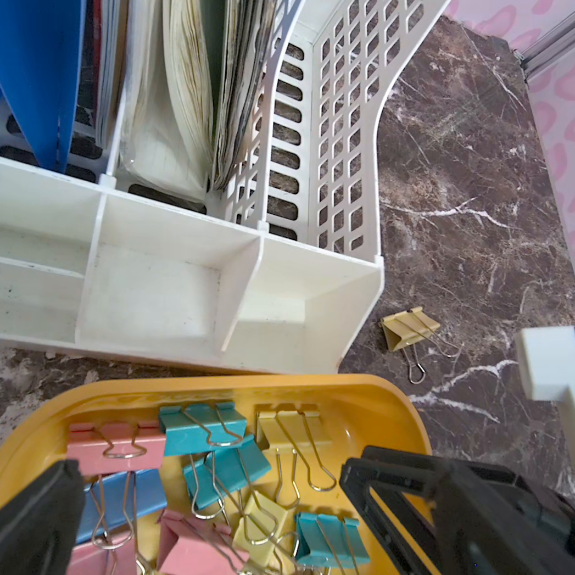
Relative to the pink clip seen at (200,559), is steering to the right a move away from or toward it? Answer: away from
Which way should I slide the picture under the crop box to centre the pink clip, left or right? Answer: right
